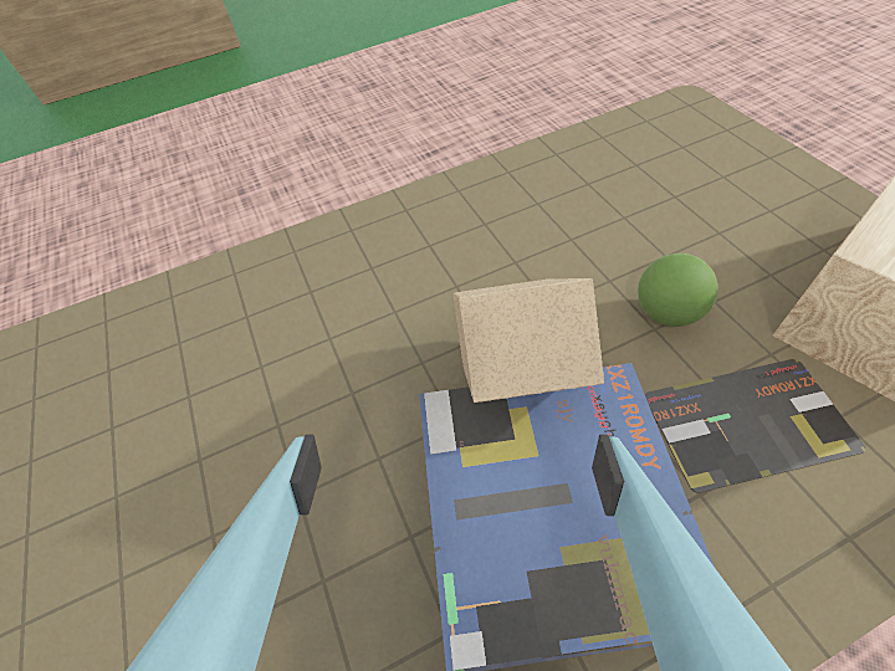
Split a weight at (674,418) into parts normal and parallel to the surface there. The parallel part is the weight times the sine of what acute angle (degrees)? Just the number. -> 0
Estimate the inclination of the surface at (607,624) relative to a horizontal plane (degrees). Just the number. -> 0
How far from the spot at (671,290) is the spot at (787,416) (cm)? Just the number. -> 8
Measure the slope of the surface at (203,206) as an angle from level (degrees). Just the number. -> 0
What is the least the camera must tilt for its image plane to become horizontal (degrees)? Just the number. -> 36
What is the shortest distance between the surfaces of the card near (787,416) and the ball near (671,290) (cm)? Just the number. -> 3
